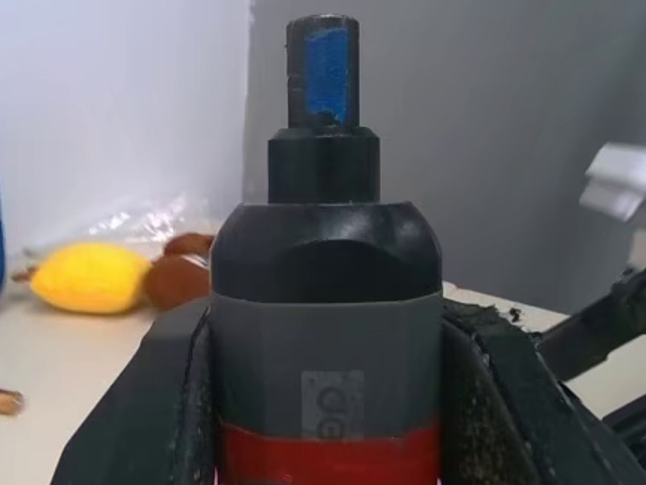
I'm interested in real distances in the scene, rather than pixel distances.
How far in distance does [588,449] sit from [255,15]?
35.88 inches

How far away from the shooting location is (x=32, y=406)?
14.46 inches

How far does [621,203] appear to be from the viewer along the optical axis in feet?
0.68

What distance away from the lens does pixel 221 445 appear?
84mm

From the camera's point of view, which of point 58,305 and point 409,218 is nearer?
point 409,218

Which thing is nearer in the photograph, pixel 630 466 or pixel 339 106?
pixel 630 466

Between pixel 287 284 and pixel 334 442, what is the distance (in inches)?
0.84

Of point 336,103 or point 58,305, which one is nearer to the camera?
point 336,103

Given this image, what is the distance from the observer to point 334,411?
0.247ft

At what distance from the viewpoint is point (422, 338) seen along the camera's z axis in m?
0.08

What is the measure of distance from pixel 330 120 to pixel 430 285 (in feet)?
0.09

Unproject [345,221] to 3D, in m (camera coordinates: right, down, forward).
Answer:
(0.003, -0.003, 0.077)

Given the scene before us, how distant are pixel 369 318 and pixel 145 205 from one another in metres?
0.76

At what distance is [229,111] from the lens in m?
0.90

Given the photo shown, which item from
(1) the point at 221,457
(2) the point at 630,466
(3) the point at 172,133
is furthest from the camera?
(3) the point at 172,133

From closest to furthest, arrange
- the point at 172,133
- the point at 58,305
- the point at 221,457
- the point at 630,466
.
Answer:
the point at 630,466
the point at 221,457
the point at 58,305
the point at 172,133

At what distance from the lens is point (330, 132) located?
8.4cm

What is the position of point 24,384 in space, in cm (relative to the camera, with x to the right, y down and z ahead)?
(-20.8, 9.9, 39.2)

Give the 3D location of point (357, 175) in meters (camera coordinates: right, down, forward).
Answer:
(0.005, -0.009, 0.085)

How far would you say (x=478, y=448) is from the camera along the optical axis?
72 mm

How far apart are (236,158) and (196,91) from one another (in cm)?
14.2

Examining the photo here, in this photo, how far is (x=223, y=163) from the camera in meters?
0.92
